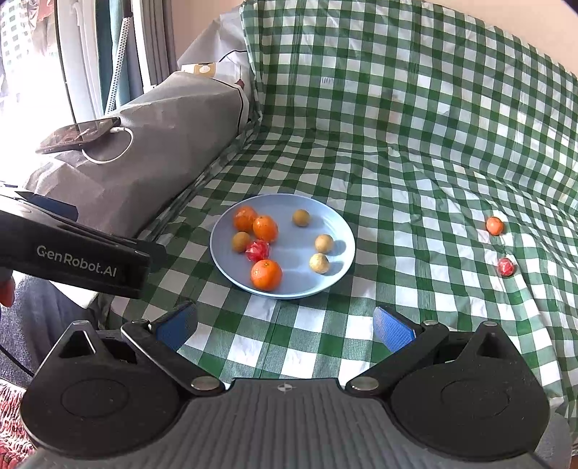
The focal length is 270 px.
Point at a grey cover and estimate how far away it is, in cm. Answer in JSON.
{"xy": [181, 124], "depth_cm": 41.1}
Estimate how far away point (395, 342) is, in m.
0.103
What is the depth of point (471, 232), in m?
0.427
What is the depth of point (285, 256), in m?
0.373
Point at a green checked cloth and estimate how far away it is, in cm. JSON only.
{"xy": [414, 118], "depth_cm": 57.6}
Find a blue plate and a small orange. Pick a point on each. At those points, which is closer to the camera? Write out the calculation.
Blue plate: at (293, 248), depth ≈ 38.4 cm
Small orange: at (266, 272), depth ≈ 31.6 cm
Comparison: 31.6 < 38.4
Closer to the camera: small orange
